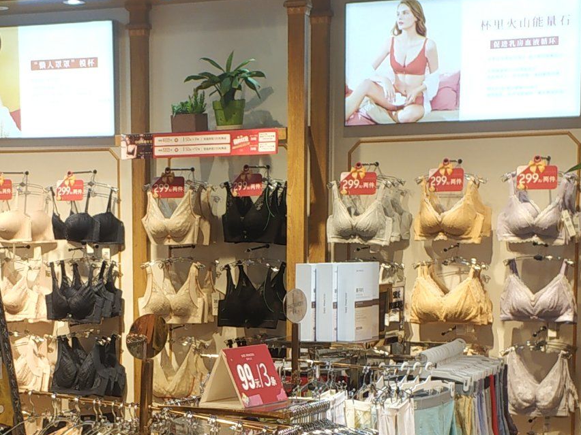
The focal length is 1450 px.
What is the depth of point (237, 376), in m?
2.923
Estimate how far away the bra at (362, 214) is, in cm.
560.1
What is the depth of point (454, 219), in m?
5.654
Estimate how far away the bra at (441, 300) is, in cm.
552.1
